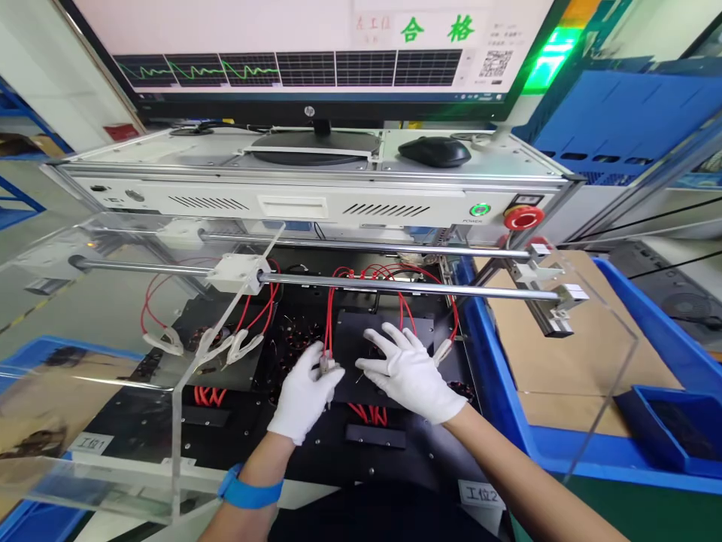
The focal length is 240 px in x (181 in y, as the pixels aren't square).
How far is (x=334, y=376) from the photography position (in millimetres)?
319

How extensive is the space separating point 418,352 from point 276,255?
578 millimetres

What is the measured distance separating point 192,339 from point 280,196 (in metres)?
0.368

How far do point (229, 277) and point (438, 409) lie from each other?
0.316 m

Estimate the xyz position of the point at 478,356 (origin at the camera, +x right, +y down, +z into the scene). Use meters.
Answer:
(0.238, 0.234, 0.493)

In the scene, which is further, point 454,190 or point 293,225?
point 293,225

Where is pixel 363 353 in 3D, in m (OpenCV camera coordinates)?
(0.004, 0.182, 0.390)

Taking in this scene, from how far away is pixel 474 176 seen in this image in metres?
0.300

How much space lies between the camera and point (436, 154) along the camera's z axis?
30.5 centimetres

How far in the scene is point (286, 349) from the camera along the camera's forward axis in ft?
1.562

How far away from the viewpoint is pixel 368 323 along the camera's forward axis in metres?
0.432

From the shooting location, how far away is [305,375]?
30.9 cm

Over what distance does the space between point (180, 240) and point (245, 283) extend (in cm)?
17.1

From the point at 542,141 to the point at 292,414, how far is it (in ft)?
2.923

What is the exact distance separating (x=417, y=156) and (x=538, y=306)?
0.301 meters

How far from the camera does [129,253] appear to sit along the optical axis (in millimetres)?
409

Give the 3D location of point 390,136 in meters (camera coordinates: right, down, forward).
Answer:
(0.052, -0.324, 0.443)

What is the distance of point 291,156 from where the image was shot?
0.331 m

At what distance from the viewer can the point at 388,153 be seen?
358 millimetres
